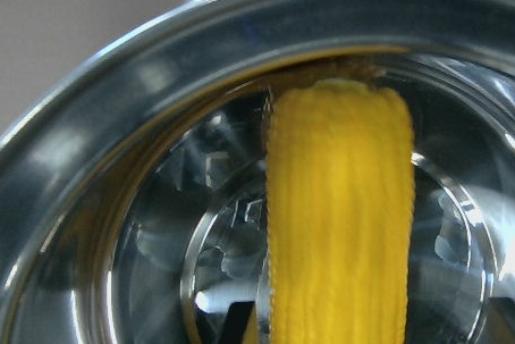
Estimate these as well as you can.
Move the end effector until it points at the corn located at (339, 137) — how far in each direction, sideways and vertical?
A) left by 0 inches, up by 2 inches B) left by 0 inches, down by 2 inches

A

